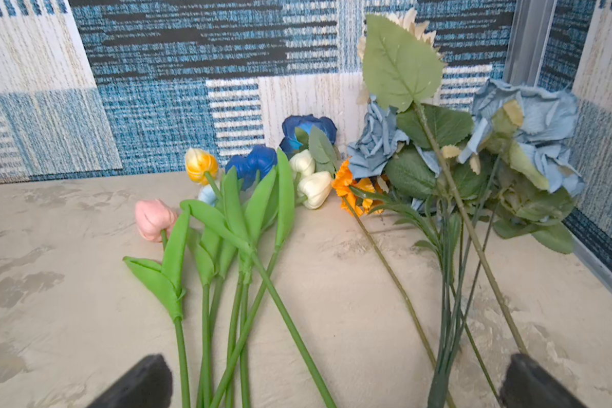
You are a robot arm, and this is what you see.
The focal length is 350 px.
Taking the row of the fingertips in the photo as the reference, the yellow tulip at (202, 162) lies above it.
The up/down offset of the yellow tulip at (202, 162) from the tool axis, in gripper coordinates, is 6.0 centimetres down.
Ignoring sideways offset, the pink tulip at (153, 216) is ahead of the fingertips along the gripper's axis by 22.6 centimetres.
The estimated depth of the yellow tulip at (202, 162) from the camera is 36.4 centimetres.
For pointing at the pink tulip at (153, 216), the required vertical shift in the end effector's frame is down.
